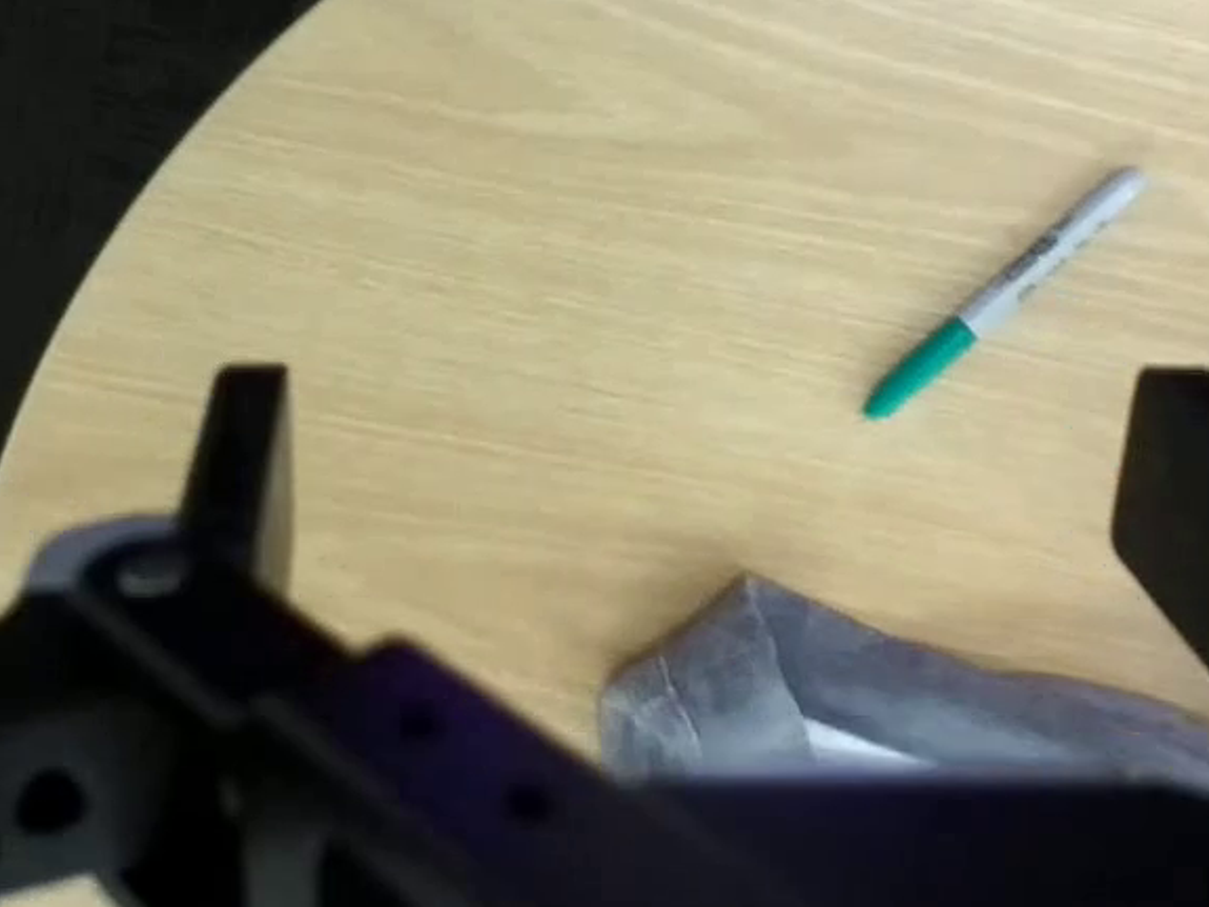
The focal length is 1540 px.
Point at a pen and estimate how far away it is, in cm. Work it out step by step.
Position in the image: (1115, 194)
Opposite edges: (867, 415), (1142, 172)
Apparent span = sqrt((1142 - 867)^2 + (415 - 172)^2) = 367 px
Actual span ≈ 13.6 cm
Distance from the camera = focal length * actual span / apparent span = 1540 * 13.6 / 367 = 57.1 cm
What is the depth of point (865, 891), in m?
0.09
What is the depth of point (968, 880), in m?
0.09
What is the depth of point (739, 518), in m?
0.63
